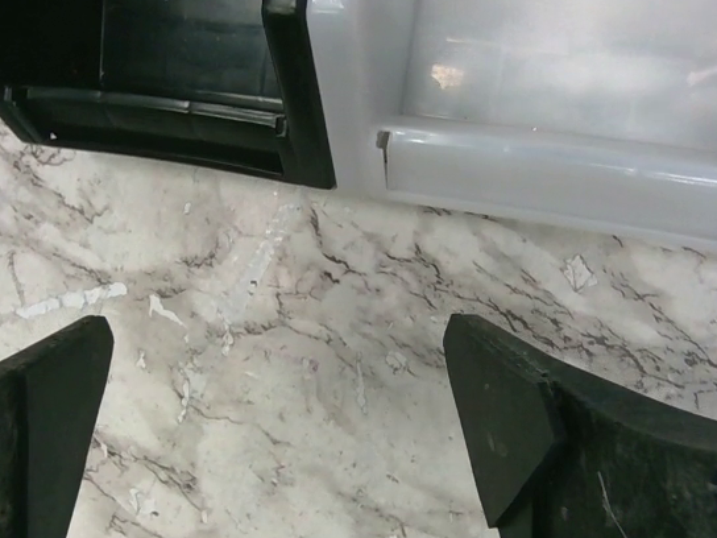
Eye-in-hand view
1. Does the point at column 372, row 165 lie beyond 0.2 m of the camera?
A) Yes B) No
B
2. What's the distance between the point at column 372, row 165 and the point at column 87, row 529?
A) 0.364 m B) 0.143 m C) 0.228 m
C
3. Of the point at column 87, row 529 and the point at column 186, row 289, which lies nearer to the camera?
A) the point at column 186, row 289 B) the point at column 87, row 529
A
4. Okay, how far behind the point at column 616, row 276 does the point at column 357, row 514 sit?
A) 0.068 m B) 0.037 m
B
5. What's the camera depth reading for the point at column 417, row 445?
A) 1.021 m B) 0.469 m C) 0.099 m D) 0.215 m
D
